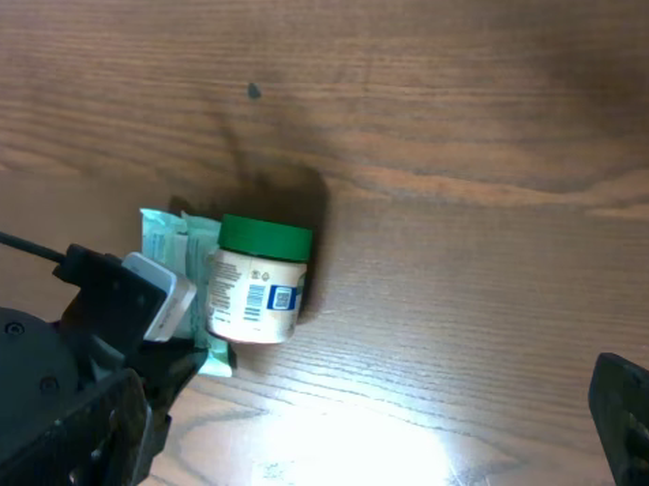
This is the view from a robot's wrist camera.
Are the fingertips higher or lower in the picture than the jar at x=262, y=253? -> lower
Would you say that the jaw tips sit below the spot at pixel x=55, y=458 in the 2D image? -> no
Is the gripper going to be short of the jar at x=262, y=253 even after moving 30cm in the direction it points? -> no
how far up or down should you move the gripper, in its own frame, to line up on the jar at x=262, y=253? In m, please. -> down by 0.060m
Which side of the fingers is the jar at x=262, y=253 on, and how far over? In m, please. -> left by 0.065m
